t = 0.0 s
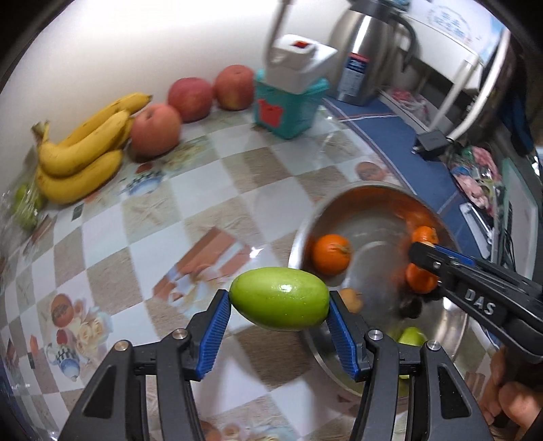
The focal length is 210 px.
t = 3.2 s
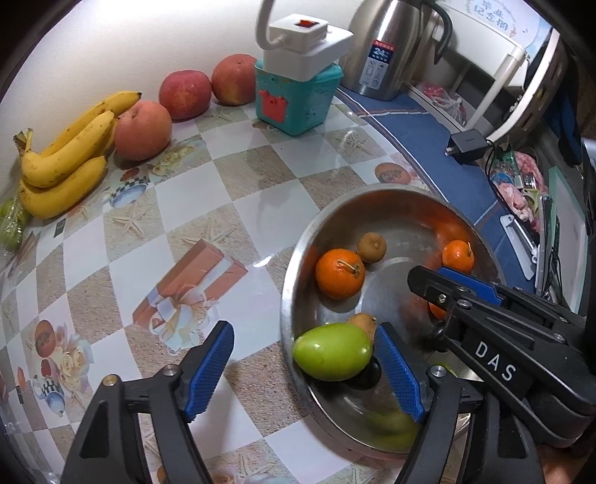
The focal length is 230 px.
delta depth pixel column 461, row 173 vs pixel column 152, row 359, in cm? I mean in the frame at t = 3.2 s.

14.2 cm.

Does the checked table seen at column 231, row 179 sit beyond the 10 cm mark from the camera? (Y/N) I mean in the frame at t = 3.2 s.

Y.

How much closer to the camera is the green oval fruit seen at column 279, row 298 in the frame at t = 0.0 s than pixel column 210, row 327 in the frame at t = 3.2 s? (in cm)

5.8 cm.

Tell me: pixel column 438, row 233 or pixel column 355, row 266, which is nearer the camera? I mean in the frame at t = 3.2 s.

Pixel column 355, row 266.

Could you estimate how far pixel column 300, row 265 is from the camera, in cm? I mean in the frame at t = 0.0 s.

16.4 cm.

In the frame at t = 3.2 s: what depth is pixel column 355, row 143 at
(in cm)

25.2 cm.

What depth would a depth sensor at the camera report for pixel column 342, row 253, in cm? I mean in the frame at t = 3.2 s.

16.0 cm.

